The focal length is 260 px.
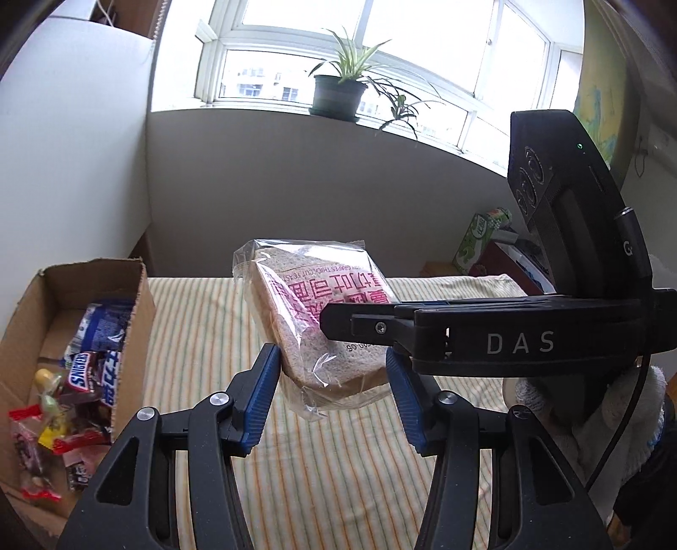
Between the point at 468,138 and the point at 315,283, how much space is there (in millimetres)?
1869

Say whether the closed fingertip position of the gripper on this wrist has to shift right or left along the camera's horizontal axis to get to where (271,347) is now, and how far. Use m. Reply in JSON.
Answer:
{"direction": "left", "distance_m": 0.027}

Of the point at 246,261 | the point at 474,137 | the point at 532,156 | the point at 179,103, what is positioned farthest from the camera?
the point at 474,137

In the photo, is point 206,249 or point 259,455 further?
point 206,249

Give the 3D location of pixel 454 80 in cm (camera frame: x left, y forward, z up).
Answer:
(-77.6, 116.5, 128.8)

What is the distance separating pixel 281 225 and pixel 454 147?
1.39m

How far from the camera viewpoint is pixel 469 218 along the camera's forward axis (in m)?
0.89

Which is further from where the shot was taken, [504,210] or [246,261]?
[504,210]

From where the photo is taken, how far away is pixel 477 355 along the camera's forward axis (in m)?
0.06

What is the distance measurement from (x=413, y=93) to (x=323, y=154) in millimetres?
1080

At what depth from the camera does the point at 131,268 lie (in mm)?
208

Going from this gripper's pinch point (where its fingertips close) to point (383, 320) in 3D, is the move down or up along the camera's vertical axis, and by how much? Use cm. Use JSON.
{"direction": "up", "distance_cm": 2.0}

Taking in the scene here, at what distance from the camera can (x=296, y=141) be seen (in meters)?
0.59

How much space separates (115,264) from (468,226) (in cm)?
105.8

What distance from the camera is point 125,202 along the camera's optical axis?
1.409 ft

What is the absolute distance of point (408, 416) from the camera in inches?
3.03

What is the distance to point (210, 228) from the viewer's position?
672 mm

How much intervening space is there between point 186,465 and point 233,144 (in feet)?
2.13

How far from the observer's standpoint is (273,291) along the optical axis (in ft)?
0.44

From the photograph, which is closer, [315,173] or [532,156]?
[532,156]

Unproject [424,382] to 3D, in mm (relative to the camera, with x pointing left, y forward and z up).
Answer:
(-32, 84, -36)

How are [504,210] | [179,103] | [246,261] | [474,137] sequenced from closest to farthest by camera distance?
1. [246,261]
2. [179,103]
3. [504,210]
4. [474,137]

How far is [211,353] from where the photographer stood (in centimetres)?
22.4

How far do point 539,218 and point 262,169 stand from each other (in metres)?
0.64

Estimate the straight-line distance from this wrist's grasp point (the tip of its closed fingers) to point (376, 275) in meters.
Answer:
0.06

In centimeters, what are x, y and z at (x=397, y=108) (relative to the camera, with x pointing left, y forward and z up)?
(-13.5, 45.6, 36.7)

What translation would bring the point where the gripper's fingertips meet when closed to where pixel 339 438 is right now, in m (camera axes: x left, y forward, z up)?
(-0.005, 0.059, -0.096)
